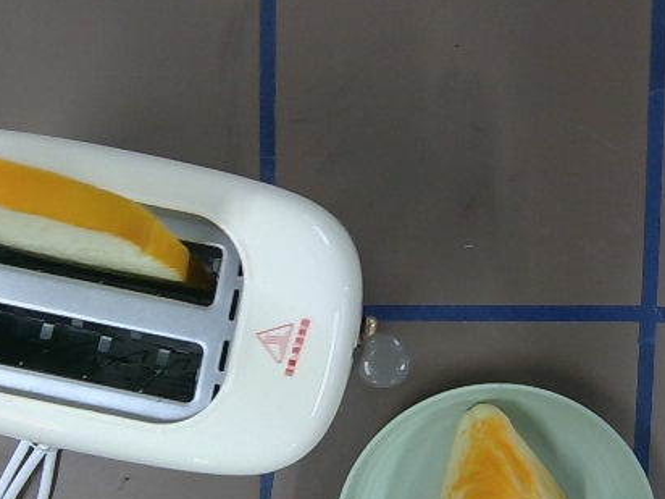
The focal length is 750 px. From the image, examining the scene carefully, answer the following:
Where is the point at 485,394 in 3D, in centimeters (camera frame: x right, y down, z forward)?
(9.4, 9.0, 45.9)

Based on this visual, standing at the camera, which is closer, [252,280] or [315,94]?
[252,280]

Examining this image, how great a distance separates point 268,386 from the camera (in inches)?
12.12

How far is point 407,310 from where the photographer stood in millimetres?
474

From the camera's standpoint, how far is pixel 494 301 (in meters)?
0.474

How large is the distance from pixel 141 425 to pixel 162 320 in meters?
0.045

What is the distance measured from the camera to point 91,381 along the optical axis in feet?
1.055

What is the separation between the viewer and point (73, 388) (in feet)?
1.028

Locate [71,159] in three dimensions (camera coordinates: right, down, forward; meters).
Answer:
(-0.110, -0.038, 0.316)

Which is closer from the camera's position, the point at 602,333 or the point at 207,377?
the point at 207,377

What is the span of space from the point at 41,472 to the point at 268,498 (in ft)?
0.493

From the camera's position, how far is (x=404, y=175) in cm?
47.2

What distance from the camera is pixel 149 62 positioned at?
1.543 ft

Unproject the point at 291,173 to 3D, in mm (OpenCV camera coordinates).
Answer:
(-26, -47, 472)

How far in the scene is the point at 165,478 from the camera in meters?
0.478

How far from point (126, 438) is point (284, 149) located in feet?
0.736

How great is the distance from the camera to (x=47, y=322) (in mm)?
333

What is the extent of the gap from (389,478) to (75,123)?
0.301 m

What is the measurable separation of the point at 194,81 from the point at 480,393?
26.2 centimetres

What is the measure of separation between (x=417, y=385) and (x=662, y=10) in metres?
0.274

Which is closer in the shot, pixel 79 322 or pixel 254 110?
pixel 79 322
